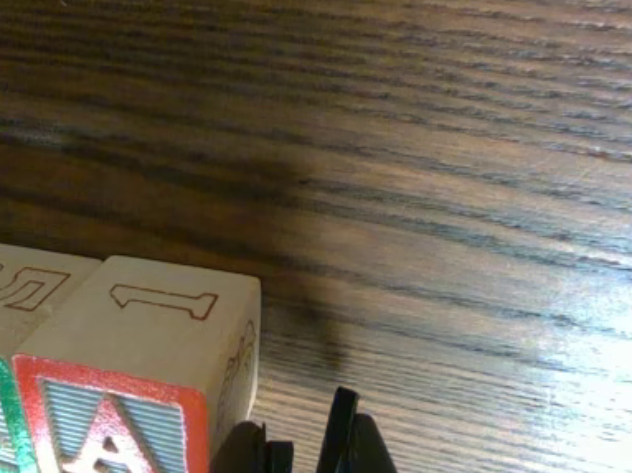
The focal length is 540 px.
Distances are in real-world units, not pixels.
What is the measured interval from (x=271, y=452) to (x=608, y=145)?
0.220 feet

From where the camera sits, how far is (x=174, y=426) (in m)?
0.08

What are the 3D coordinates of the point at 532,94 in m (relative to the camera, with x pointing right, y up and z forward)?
(0.030, 0.020, 0.078)

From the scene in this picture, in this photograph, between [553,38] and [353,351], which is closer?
[553,38]

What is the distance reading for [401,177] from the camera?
0.280 ft

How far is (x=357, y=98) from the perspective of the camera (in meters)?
0.08

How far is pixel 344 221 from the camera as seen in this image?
90 mm

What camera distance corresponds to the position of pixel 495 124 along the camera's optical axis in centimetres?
8.0

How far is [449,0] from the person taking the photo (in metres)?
0.07

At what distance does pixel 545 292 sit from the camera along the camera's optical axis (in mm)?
90

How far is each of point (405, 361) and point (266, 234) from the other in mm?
35

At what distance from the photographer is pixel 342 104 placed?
0.08 metres

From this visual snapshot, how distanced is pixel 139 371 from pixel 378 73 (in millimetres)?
56

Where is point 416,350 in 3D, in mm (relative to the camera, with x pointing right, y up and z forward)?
(18, -21, 99)

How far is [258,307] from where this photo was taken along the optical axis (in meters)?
0.10

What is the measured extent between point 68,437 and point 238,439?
0.03m

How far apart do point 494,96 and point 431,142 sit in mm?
10

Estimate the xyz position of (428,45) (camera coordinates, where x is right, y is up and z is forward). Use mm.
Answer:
(15, 26, 77)

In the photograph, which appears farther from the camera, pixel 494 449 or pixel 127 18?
pixel 494 449

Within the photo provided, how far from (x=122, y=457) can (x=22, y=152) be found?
0.06 meters

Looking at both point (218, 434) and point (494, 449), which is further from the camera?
point (494, 449)
